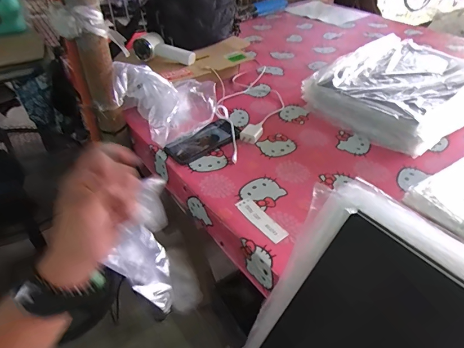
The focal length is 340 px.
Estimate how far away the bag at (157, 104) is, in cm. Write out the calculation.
Edge pixels: (114, 100), (216, 100)
Physical span ≈ 22.7 cm
Apparent span = 216 - 114 = 102 px
Distance = focal length * physical span / apparent span = 340 * 22.7 / 102 = 75.7 cm
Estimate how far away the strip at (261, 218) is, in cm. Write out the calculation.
Edge pixels: (239, 201), (282, 240)
Physical span ≈ 9.8 cm
Apparent span = sqrt((282 - 239)^2 + (240 - 201)^2) = 58 px
Distance = focal length * physical span / apparent span = 340 * 9.8 / 58 = 57.4 cm
